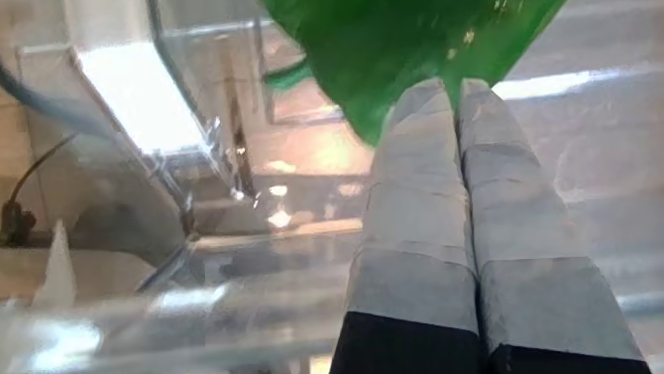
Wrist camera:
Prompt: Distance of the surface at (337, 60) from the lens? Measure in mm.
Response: Roughly 174 millimetres.

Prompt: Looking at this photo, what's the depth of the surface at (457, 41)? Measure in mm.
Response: Somewhere near 166 millimetres.

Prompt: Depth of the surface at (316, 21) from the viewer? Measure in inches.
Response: Around 6.8 inches.

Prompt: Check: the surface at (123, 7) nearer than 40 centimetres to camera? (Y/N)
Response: Y

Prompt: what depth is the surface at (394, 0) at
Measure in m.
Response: It's 0.166 metres away.

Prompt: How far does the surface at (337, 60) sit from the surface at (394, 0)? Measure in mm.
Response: Around 22 millimetres.

